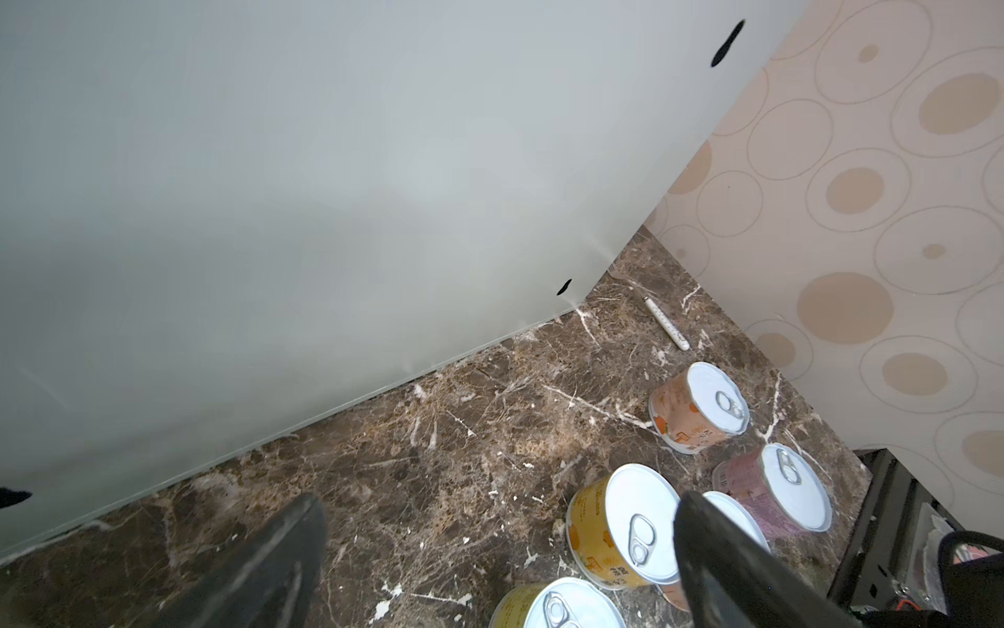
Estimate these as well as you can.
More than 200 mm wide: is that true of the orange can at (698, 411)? no
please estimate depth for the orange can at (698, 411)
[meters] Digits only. 0.349
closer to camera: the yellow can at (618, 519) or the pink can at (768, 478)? yellow can
